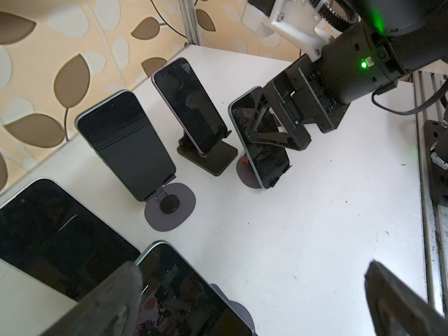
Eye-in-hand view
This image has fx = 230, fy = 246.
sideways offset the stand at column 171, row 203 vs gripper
That's 0.138 meters left.

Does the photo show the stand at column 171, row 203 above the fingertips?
Yes.

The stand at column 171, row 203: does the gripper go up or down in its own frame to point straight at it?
Go down.

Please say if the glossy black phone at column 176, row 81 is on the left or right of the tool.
It's left for the glossy black phone at column 176, row 81.

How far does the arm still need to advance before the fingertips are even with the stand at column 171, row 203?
Roughly 0.247 meters ahead of the tips.

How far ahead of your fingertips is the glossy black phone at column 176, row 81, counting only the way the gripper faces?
About 0.309 meters along the axis.

